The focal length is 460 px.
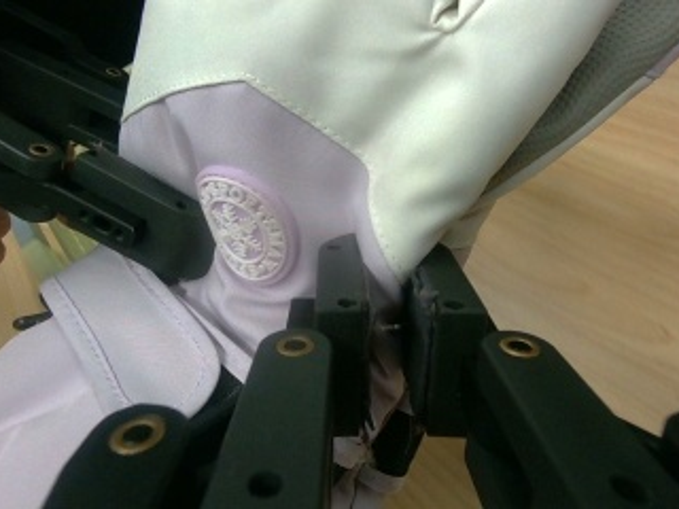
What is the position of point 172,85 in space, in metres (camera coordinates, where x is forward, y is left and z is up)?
(0.090, 0.033, 0.033)

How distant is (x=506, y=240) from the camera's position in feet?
0.923

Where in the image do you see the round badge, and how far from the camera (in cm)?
[245,225], 9.7 cm

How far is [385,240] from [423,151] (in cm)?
1.9

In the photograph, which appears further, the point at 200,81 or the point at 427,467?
the point at 427,467

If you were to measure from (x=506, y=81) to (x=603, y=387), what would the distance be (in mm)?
193

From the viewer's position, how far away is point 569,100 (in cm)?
8.6

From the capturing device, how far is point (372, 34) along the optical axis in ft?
0.272

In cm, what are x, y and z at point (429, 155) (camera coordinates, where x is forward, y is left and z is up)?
(8.4, -1.6, 1.8)

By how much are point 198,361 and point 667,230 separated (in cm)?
26.8

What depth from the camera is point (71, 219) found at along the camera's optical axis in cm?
11.2

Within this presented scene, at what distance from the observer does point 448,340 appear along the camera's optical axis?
0.077 metres

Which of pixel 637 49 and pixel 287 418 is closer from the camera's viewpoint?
pixel 287 418

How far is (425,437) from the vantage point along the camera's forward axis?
221mm

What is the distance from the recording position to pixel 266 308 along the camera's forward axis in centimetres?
11.0

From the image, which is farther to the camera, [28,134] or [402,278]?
[28,134]

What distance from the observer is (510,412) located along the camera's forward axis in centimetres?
6.1

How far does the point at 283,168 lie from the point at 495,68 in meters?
0.042
